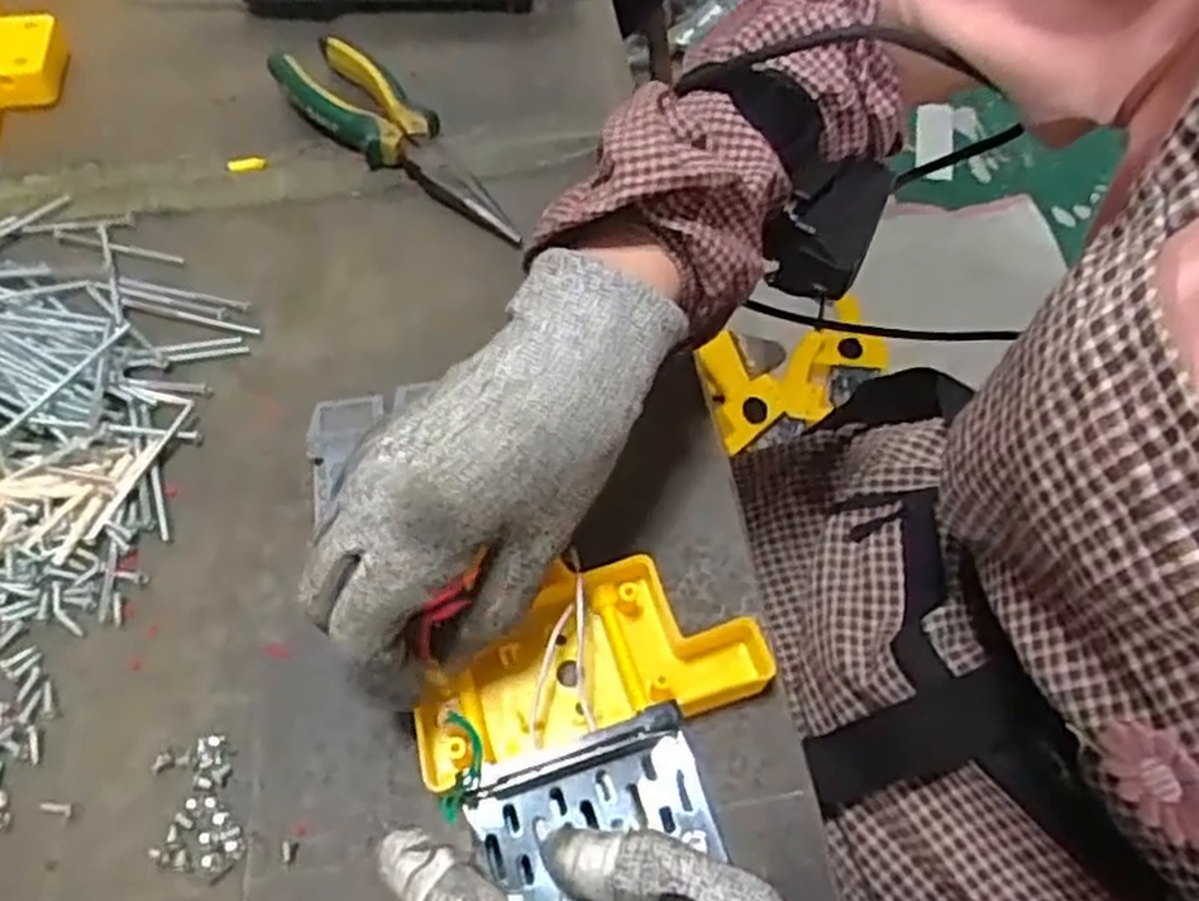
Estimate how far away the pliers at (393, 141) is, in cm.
50.3
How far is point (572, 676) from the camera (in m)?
0.323
